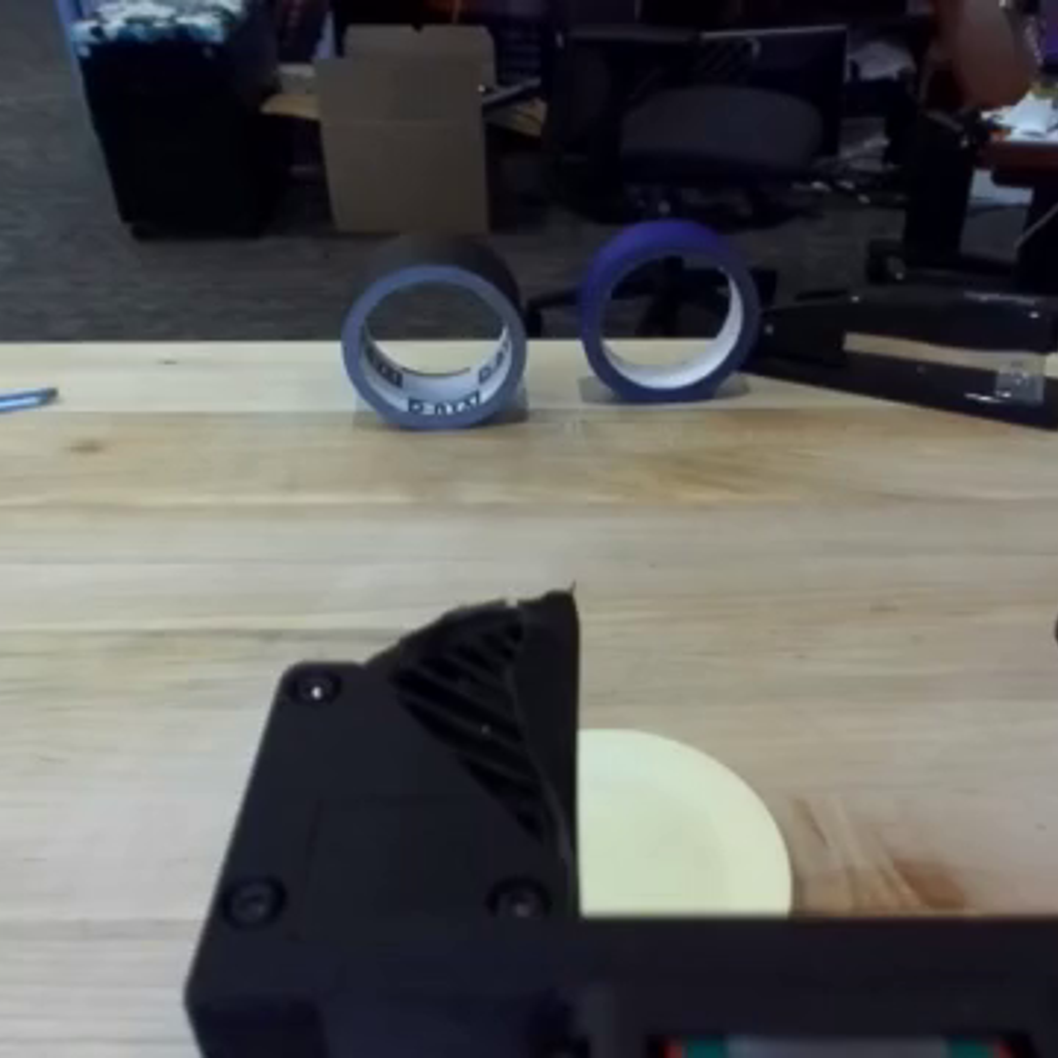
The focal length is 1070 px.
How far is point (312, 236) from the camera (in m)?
3.002
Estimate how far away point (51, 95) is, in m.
4.214
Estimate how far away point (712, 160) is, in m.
2.030
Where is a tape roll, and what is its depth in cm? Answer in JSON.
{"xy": [421, 398], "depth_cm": 57.8}
